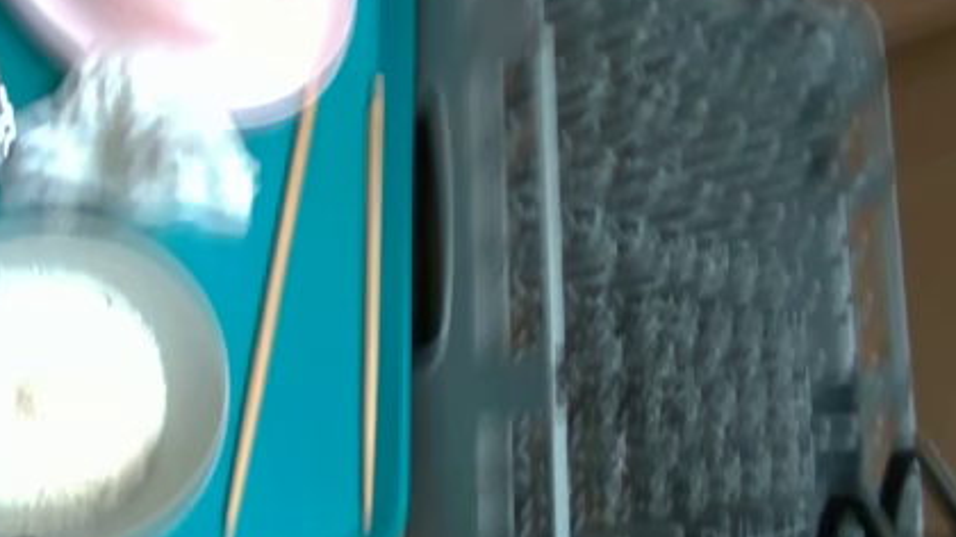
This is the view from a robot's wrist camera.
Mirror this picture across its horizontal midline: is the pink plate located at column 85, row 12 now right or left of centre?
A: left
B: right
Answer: A
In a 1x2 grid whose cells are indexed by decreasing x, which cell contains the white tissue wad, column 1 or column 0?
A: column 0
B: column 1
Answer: B
